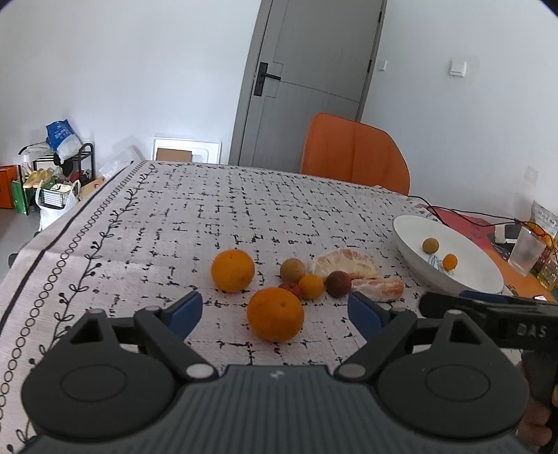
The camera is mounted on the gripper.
- Report the point-to-point distance between the spot at (178,149) and the spot at (354,282). Give it in millimetres. Number only.
= 1630
- delta depth the spot at (421,146) vs the spot at (354,282)? Give it in millimetres. Number only.
= 900
- What's the camera depth reading for the spot at (490,184)? Give it in millimetres. Number only.
= 763
- Distance of the spot at (312,152) from camera < 500 mm?
= No.
